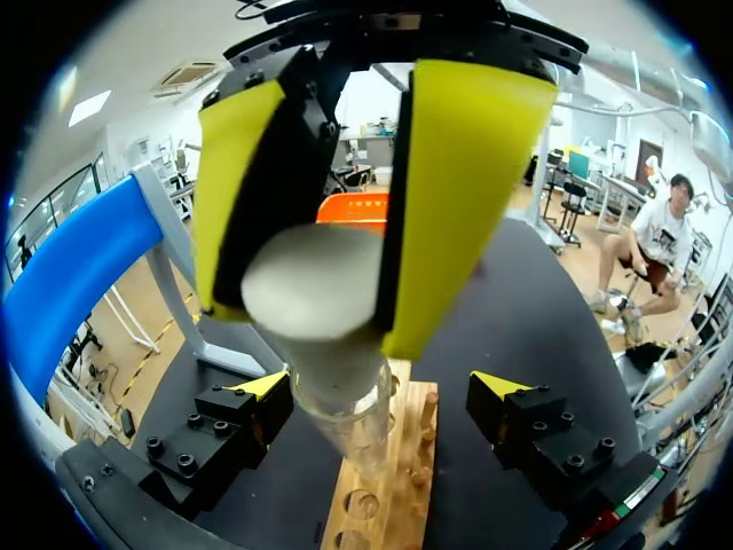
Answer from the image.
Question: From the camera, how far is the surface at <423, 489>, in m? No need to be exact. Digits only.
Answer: 0.15

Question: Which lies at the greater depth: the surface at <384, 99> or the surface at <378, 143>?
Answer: surface at <384, 99>

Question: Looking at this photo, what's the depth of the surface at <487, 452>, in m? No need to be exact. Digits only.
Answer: 0.18

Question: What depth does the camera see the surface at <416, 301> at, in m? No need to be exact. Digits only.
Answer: 0.06

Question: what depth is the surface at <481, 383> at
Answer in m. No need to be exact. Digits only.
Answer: 0.09

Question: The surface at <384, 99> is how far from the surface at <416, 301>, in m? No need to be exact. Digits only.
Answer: 5.16

